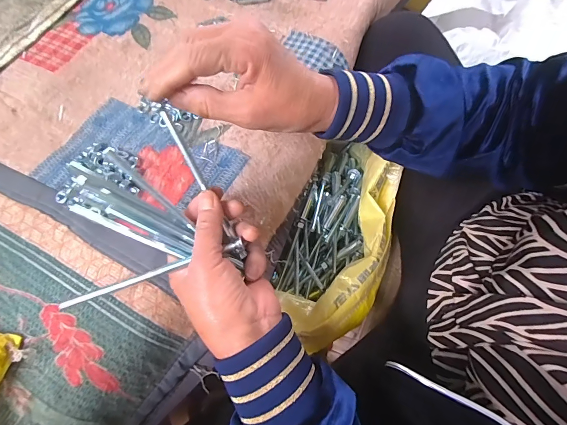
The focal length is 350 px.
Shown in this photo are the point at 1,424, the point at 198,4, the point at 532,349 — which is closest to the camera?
the point at 532,349

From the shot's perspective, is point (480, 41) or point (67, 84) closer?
point (67, 84)

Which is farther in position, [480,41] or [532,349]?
[480,41]

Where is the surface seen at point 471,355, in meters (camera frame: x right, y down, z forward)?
(0.140, 0.107, 0.260)

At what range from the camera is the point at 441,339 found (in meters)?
0.30

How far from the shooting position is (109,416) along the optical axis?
285mm

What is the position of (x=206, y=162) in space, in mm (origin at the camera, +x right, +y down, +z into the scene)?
(-79, -51, 358)

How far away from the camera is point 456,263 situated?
0.34m

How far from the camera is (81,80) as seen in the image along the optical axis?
41.6 centimetres

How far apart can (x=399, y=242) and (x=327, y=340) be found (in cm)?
24.1

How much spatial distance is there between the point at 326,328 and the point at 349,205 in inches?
7.87

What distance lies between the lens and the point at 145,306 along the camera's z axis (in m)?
0.29

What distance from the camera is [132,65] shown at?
430 millimetres

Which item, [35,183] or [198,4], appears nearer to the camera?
[35,183]

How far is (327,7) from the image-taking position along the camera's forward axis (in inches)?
18.02

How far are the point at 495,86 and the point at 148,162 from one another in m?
0.33

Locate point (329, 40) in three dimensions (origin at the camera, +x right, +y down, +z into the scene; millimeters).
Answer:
(57, -211, 427)

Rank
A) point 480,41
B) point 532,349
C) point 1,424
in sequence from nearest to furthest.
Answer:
point 532,349
point 1,424
point 480,41

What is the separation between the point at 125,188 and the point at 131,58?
192mm

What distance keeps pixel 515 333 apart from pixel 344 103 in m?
0.20

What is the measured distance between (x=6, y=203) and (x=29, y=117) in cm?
11.3

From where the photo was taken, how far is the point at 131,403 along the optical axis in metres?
0.30

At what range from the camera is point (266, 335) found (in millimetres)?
245
